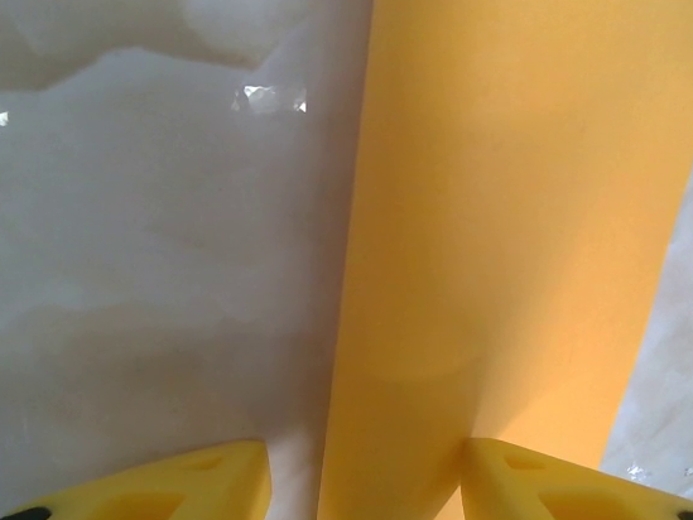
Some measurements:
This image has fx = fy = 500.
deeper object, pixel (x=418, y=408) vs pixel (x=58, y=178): pixel (x=418, y=408)
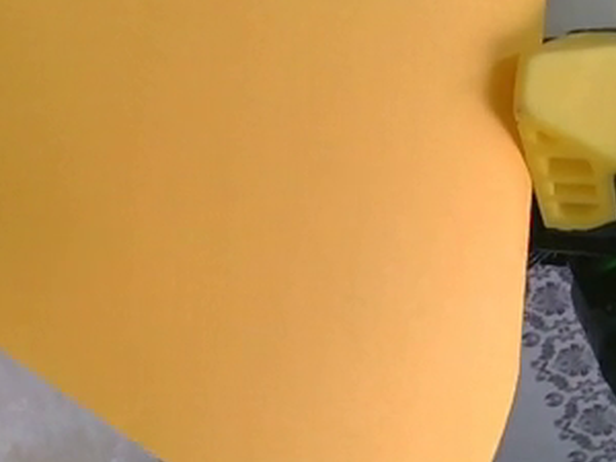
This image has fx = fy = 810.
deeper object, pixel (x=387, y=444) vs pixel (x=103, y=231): pixel (x=387, y=444)
